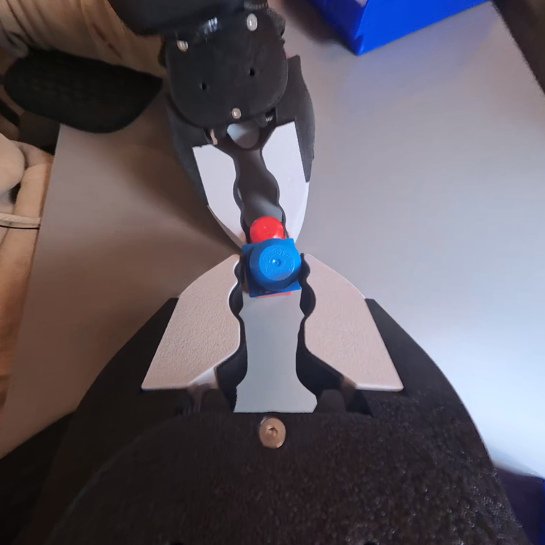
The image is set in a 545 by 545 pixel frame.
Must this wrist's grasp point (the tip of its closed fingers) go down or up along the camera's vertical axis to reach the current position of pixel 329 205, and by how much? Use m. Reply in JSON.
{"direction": "up", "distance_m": 0.058}

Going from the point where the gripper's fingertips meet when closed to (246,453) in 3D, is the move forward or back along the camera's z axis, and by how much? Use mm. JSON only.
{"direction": "back", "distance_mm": 98}

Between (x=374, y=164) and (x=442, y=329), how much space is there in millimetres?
174

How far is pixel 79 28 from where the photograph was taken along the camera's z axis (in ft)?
0.73

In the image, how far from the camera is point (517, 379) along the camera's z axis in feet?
0.60

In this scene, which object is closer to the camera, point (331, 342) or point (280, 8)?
point (331, 342)

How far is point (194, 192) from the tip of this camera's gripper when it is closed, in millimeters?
144

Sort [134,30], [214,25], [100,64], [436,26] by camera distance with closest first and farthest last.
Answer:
[134,30]
[214,25]
[100,64]
[436,26]

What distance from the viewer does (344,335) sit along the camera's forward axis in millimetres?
78

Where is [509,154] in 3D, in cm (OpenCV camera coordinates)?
(25.1, -12.5, 24.2)

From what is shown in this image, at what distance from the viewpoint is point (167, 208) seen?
0.23m

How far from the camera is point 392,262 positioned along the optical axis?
21.2 cm

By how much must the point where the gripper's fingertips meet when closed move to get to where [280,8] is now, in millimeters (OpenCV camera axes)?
(11, -355, 170)

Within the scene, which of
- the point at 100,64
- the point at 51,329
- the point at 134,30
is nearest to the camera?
the point at 134,30

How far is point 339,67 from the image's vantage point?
28.2 cm

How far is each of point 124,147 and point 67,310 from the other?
0.18 m

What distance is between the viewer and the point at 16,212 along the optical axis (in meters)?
0.23

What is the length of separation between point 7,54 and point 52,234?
0.26 m

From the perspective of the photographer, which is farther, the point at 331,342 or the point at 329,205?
the point at 329,205

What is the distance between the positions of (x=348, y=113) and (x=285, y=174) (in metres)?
0.16

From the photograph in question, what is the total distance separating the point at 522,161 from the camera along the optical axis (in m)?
0.24

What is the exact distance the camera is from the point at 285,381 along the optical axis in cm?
18.6

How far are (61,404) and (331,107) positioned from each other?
0.39 metres

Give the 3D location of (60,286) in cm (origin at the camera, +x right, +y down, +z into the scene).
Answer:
(-19.6, 1.3, 21.1)

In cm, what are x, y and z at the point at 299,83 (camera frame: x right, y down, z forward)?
(1.7, -11.7, 14.2)

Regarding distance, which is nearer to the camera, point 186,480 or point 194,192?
point 186,480

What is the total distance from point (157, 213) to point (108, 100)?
144 mm
